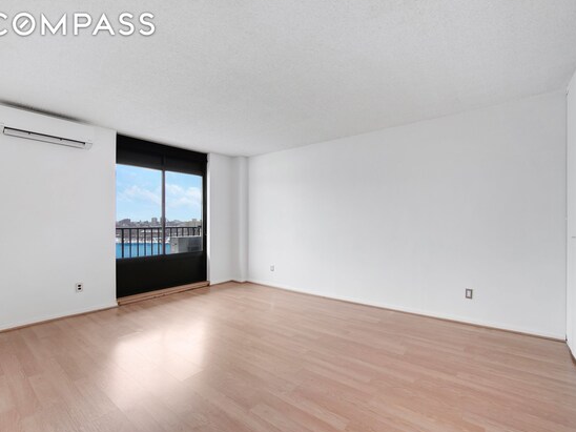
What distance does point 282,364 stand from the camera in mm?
2312

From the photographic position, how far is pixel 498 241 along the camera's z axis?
2.87 m

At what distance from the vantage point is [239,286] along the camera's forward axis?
5238mm

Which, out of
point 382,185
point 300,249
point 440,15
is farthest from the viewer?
point 300,249

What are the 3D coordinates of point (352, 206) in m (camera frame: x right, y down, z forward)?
(1.02, -0.15, 4.08)

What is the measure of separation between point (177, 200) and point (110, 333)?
102 inches

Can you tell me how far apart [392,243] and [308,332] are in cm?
169

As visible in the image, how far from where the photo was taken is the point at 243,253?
5.71 m

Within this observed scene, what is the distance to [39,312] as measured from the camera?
3.44 metres

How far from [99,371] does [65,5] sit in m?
2.62

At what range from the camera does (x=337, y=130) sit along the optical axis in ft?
12.8

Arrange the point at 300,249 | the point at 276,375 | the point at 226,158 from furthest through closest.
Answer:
1. the point at 226,158
2. the point at 300,249
3. the point at 276,375

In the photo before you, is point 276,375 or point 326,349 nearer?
point 276,375

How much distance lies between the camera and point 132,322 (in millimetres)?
3422

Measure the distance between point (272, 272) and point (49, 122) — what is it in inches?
152

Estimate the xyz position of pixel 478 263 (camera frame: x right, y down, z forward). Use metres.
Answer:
(2.23, 0.55, 2.99)

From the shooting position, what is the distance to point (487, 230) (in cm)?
294

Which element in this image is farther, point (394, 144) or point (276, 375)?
point (394, 144)

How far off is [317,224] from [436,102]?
8.03 ft

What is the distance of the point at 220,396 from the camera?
1.90m

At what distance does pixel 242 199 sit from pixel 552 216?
4.83m

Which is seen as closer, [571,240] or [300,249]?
[571,240]

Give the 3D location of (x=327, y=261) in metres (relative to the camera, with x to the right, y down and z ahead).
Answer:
(0.67, 0.75, 4.38)
